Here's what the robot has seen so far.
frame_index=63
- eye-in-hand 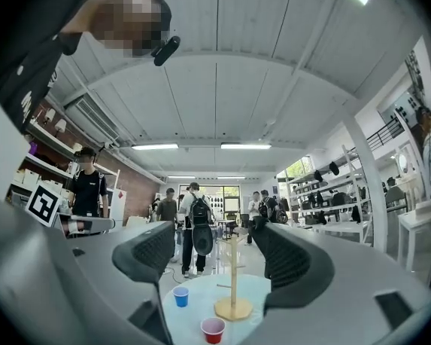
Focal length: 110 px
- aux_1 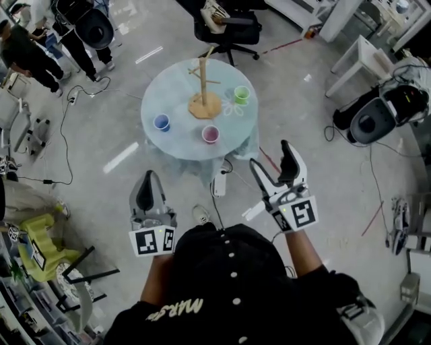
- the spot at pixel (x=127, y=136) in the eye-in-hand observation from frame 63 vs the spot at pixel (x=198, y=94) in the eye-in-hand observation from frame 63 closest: spot at pixel (x=198, y=94) in the eye-in-hand observation from frame 63
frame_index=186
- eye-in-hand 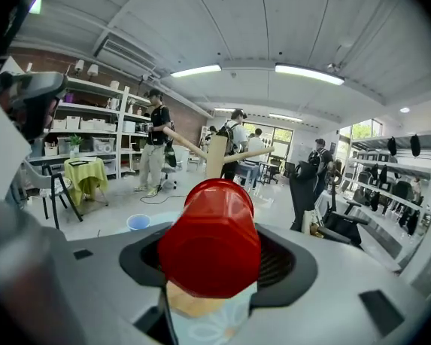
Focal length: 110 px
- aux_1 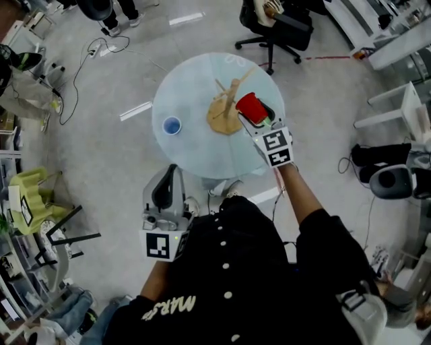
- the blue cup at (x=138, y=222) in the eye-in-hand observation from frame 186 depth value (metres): 0.32
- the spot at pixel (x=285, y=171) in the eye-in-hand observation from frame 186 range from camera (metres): 4.49
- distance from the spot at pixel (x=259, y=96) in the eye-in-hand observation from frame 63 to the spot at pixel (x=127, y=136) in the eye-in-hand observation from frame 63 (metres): 3.28
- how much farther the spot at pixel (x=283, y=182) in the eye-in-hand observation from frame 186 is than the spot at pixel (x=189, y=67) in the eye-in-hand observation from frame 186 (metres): 2.65
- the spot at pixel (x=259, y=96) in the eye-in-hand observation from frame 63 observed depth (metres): 1.69
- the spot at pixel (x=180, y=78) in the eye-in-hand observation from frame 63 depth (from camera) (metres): 1.42
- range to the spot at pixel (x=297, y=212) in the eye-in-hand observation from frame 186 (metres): 0.82
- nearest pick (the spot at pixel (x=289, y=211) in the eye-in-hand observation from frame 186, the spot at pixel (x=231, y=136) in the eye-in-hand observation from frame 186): spot at pixel (x=231, y=136) in the eye-in-hand observation from frame 186
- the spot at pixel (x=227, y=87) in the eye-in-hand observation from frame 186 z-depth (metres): 3.06
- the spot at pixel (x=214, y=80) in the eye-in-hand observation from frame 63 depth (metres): 1.46
